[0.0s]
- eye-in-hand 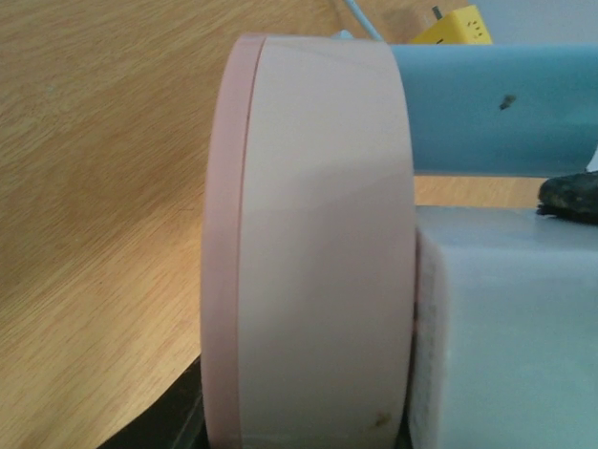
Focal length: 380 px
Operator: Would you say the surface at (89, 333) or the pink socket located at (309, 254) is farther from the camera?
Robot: The surface at (89, 333)
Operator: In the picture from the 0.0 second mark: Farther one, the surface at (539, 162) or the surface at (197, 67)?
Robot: The surface at (197, 67)
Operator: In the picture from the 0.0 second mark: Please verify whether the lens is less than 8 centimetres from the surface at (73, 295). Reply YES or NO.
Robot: NO
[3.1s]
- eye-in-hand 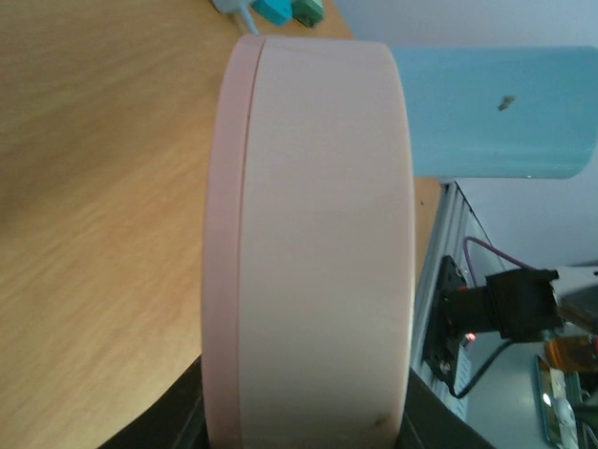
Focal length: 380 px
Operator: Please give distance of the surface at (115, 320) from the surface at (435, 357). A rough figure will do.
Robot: 39 centimetres
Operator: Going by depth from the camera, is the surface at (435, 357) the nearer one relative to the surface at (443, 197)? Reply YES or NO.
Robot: YES
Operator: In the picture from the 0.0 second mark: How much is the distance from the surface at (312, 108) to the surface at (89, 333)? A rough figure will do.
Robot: 18 centimetres
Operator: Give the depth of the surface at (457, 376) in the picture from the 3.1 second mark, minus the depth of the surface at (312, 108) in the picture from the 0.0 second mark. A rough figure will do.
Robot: 45 centimetres
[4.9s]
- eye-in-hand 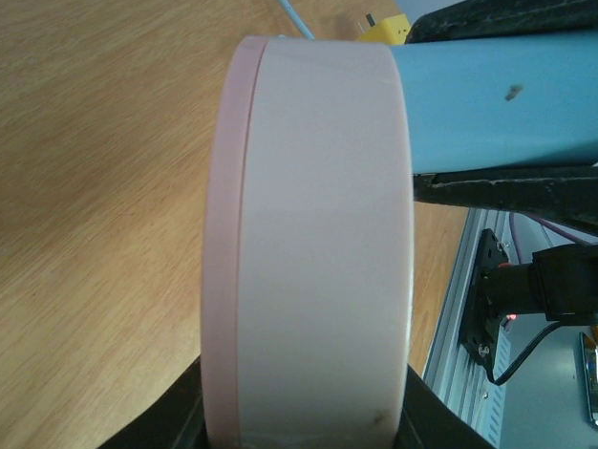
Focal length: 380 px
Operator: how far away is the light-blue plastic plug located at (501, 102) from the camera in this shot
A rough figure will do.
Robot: 7 centimetres
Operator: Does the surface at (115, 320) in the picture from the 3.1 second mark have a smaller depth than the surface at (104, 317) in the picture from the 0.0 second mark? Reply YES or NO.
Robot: NO
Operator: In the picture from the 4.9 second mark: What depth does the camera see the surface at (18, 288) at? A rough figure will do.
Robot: 18 centimetres
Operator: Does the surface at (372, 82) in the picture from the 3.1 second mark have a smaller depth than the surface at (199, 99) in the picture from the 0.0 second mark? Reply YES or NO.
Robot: YES
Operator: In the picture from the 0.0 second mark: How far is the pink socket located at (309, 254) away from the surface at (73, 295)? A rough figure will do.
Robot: 17 centimetres
